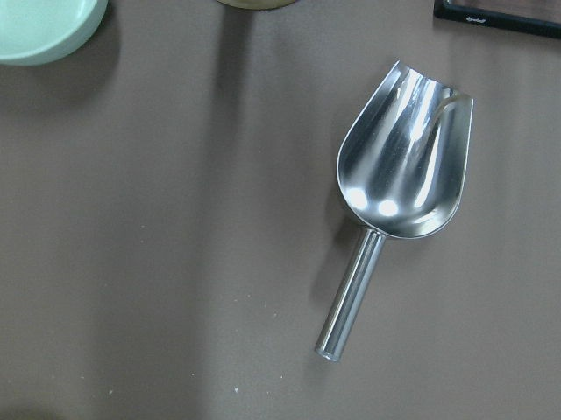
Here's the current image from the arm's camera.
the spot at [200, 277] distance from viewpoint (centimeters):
32.2
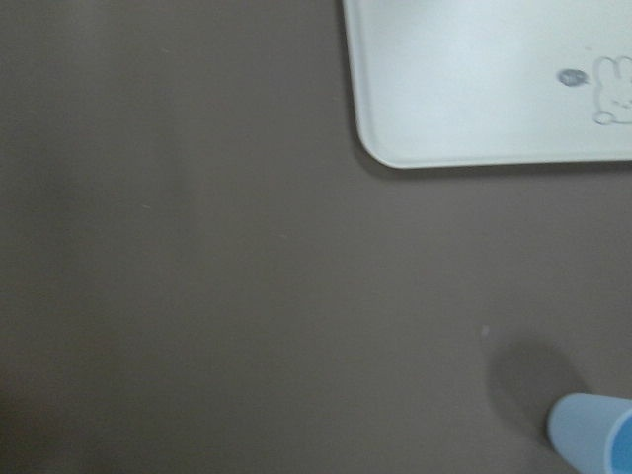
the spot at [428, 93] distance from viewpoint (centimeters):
37.0
